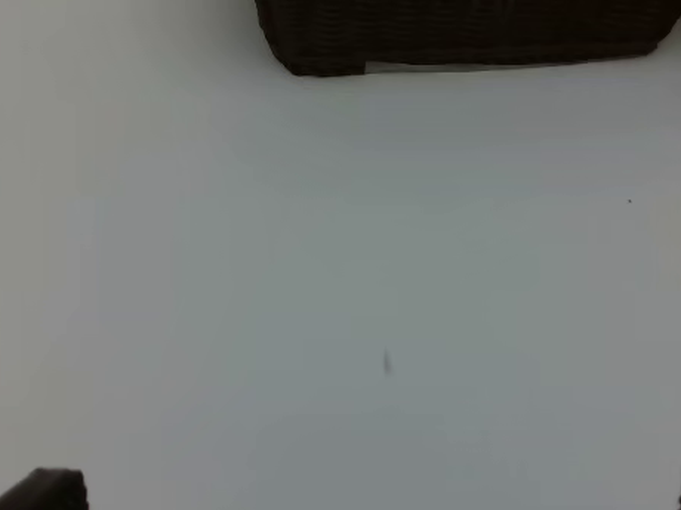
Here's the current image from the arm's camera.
the point at (246,175) depth (from camera): 19.5 inches
less depth (the point at (472,297) vs the point at (666,14)): the point at (472,297)
camera range gap the dark basket @ (470,3) over the point at (551,358): 2.7 inches
